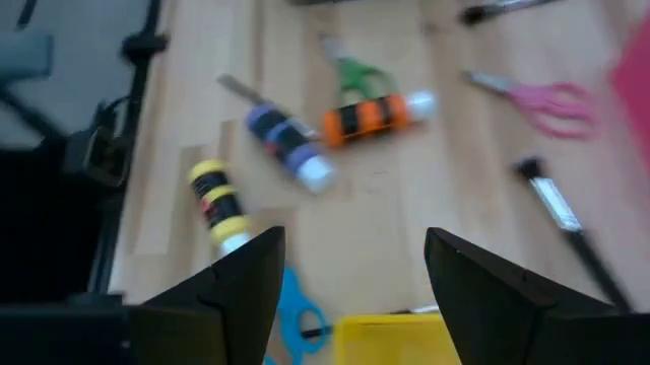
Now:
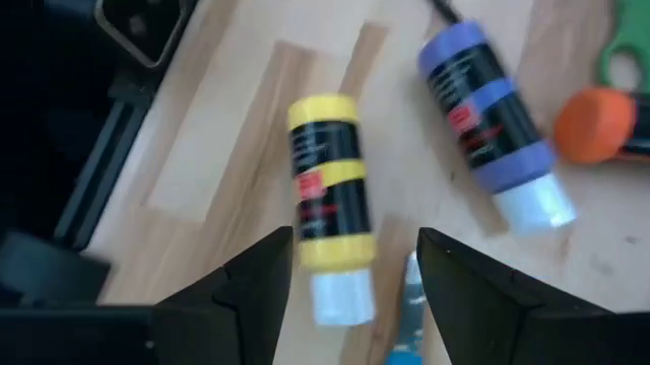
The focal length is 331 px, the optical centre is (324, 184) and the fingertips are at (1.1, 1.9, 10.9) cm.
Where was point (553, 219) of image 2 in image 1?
[323, 173]
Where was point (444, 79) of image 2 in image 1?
[258, 132]
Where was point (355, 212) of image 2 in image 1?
[230, 207]
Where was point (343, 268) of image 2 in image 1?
[231, 234]
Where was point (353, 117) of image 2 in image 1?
[220, 167]
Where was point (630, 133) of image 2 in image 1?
[342, 125]
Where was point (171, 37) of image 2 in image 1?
[124, 168]
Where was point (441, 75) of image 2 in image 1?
[258, 130]
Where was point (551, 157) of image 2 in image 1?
[322, 148]
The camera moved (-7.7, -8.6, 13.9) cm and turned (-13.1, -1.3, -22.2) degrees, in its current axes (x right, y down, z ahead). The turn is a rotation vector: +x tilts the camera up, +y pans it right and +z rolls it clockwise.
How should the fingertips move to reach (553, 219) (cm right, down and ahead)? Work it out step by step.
Match in image 1: (323, 173)
Lens distortion: small
With the camera's turn undone = (323, 173) rotated by (13.1, 1.3, 22.2) degrees = (350, 99)
Disparity in x = 350 − 553 = -203 px
Pixels from centre = 350 − 324 = 26 px
Depth = (focal length × move right − pixels from centre × move ahead) ÷ disparity = (331 × (-7.7) − 26 × 13.9) ÷ (-203) = (-2548.7 − 361.4) ÷ (-203) = -2910.1 ÷ (-203) = 14.3 cm
Right of the camera = (x − centre x) × depth ÷ focal length = (553 − 324) × 14.3 ÷ 331 = 9.9 cm
Down from the camera = (y − centre y) × depth ÷ focal length = (219 − 184) × 14.3 ÷ 331 = 1.5 cm
From the fingertips = (right, down, depth) − fingertips = (9.9, 1.5, 14.3) − (1.1, 1.9, 10.9) = (8.8, -0.4, 3.4) cm
Is that point where the fingertips would close? no
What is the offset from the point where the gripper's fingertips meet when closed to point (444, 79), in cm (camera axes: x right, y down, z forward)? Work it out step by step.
Match in image 1: (258, 132)
Lens distortion: small
With the camera's turn undone = (258, 132) rotated by (13.1, 1.3, 22.2) degrees = (302, 30)
Disparity in x = 302 − 444 = -142 px
Pixels from centre = 302 − 324 = -22 px
Depth = (focal length × move right − pixels from centre × move ahead) ÷ disparity = (331 × (-7.7) − (-22) × 13.9) ÷ (-142) = (-2548.7 − (-305.8)) ÷ (-142) = -2242.9 ÷ (-142) = 15.8 cm
Right of the camera = (x − centre x) × depth ÷ focal length = (444 − 324) × 15.8 ÷ 331 = 5.7 cm
Down from the camera = (y − centre y) × depth ÷ focal length = (79 − 184) × 15.8 ÷ 331 = -5.0 cm
From the fingertips = (right, down, depth) − fingertips = (5.7, -5.0, 15.8) − (1.1, 1.9, 10.9) = (4.6, -6.9, 4.9) cm
Is that point where the fingertips would close? no
